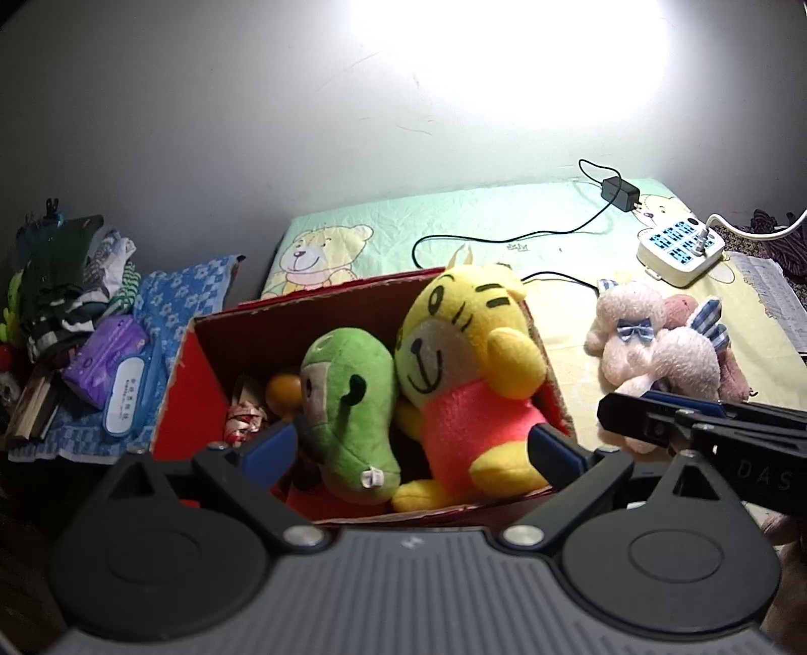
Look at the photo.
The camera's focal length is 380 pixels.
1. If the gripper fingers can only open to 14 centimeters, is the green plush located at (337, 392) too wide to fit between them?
No.
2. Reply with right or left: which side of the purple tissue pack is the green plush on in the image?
Right.
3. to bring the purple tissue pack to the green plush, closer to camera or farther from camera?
Closer.
